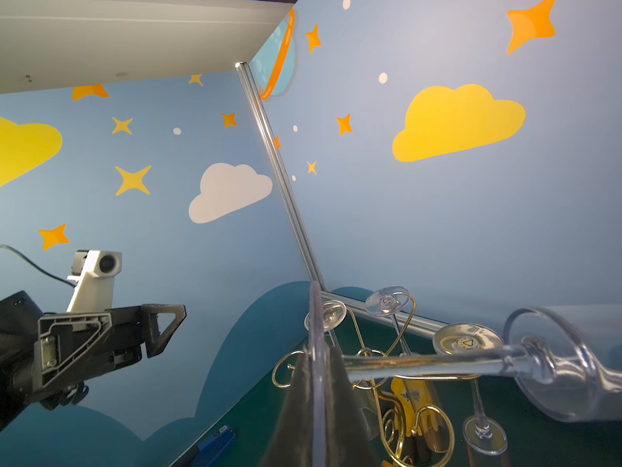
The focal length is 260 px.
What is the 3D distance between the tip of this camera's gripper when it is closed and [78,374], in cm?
32.0

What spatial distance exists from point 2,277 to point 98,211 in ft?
0.694

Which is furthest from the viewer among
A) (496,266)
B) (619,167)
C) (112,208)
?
(112,208)

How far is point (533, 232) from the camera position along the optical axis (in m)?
0.488

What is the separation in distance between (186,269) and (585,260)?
0.928 metres

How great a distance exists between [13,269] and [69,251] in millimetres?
96

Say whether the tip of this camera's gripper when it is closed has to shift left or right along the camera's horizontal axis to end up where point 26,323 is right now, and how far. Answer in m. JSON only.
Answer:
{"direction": "left", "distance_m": 0.342}

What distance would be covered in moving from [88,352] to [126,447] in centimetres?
65.9

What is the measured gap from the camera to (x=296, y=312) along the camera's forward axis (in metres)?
1.058

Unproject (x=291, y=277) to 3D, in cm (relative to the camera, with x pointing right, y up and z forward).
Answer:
(-7.6, -15.6, 104.7)

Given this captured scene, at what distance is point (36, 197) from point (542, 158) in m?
1.052

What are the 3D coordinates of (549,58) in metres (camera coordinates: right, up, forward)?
(0.360, 0.246, 0.373)

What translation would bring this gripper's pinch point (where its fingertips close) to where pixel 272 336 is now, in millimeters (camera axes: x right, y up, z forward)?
(-141, -306, 893)

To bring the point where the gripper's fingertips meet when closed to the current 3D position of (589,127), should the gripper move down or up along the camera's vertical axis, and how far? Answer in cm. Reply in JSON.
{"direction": "up", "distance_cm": 19.1}

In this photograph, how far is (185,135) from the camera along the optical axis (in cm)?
80.4

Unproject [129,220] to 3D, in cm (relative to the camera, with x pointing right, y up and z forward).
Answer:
(-50.1, 3.7, 72.2)

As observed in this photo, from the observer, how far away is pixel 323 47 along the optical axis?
0.641 m

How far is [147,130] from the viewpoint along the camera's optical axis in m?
0.743

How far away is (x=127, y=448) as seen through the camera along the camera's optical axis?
0.734 m

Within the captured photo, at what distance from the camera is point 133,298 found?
732 millimetres

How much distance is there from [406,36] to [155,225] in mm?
773

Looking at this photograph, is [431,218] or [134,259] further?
[134,259]

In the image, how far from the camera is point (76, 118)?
2.131 feet

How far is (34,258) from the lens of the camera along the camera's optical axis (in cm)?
61.5

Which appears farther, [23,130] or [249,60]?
[249,60]

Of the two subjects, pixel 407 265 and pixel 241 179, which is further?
pixel 241 179

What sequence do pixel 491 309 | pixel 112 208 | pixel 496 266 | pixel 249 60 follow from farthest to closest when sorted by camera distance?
1. pixel 249 60
2. pixel 112 208
3. pixel 491 309
4. pixel 496 266
